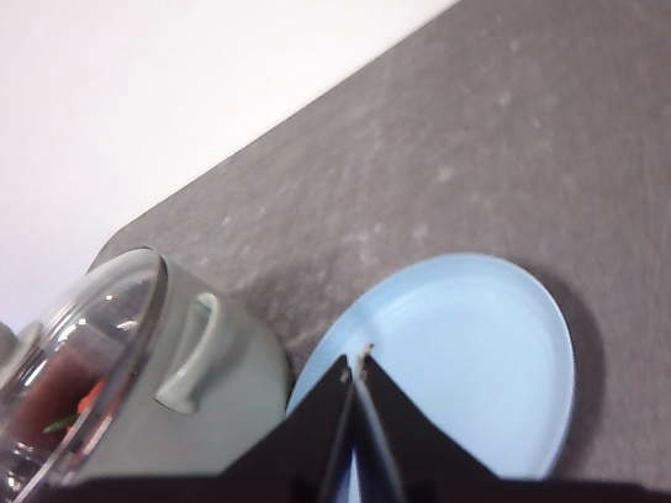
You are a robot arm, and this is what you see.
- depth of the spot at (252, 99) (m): 0.86
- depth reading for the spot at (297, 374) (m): 0.45
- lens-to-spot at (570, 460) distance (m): 0.27
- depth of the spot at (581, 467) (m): 0.26
